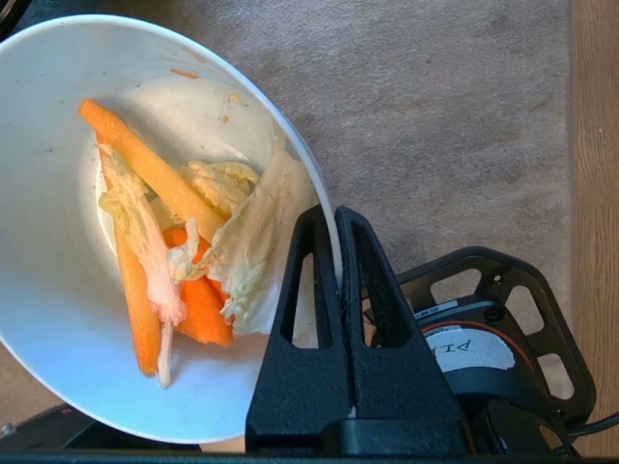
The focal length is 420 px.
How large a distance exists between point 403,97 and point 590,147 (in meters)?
0.327

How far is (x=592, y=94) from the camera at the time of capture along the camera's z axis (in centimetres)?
68.9

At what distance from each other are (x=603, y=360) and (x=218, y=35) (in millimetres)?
957

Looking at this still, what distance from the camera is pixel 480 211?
76.1 cm

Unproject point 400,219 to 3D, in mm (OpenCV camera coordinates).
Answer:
(170, -23, 782)

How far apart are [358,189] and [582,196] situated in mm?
391

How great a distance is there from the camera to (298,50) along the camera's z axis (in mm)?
734

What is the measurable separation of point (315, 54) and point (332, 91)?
7.1 cm

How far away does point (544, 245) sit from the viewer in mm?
763

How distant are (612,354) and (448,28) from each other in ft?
2.236

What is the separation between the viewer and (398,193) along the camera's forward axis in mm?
770

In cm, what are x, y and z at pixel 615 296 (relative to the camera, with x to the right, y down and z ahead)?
(56.4, 11.8, 77.1)

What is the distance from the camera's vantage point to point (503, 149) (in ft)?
2.398

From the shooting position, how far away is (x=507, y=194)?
748mm

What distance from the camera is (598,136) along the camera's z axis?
0.704 meters

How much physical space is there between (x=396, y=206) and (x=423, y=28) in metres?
0.306

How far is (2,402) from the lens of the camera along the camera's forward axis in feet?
3.452

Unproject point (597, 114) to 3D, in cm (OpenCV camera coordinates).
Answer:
(47.8, -19.6, 69.6)
